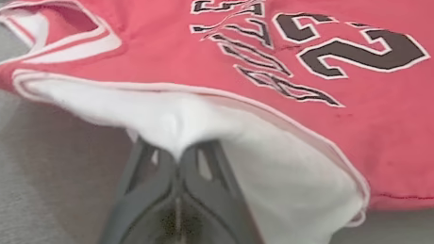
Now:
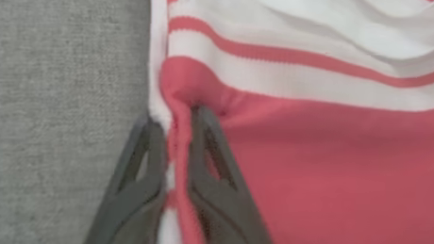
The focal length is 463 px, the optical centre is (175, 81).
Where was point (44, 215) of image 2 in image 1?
out of view
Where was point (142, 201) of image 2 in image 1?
on the gripper
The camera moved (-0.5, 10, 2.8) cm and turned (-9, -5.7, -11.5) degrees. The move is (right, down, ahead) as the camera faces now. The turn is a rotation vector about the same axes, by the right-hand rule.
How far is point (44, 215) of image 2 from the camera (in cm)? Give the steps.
Match in image 1: out of view, so can't triangulate
Depth ≈ 11.0 cm
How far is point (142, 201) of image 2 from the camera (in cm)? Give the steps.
Match in image 1: it moves with the camera, so can't triangulate
Depth ≈ 7.5 cm
